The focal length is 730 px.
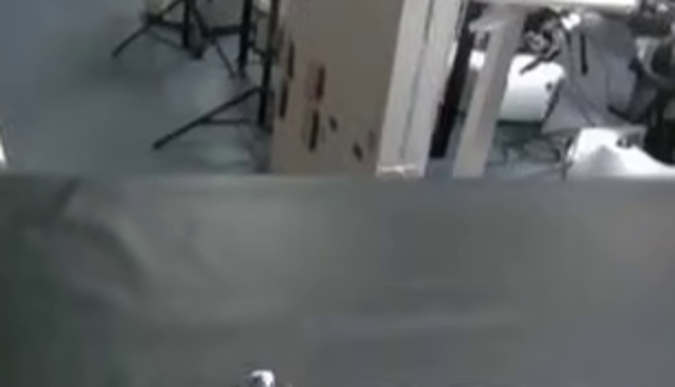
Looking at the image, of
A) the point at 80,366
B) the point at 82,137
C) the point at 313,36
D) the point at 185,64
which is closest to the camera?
the point at 80,366

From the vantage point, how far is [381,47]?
1.407m

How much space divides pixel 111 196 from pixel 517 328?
0.996 feet

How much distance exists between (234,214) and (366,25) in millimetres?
996

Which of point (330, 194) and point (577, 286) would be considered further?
point (330, 194)

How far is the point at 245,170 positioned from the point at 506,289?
1930 millimetres

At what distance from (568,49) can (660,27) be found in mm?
2575

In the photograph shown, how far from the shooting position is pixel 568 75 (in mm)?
3898

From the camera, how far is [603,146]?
91.47 inches

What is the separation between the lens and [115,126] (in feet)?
8.383

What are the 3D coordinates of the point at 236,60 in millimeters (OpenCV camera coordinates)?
(-470, -605, 3309)

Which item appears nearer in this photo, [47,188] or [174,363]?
[174,363]

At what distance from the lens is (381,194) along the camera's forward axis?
2.002 ft

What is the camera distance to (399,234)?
1.828ft

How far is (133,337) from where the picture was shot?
0.403 metres

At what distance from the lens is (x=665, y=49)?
7.383ft

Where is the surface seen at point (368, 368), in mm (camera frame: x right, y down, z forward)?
(17, 101, 419)

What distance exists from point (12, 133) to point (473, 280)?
222.3cm

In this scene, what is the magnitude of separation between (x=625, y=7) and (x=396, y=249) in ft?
3.891

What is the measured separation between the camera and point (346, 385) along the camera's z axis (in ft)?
1.319

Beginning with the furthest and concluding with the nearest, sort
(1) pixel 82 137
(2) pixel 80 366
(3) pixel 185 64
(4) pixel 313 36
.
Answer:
(3) pixel 185 64, (1) pixel 82 137, (4) pixel 313 36, (2) pixel 80 366

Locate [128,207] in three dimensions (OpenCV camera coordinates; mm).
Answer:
(-156, 11, 525)

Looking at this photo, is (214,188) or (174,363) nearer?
(174,363)
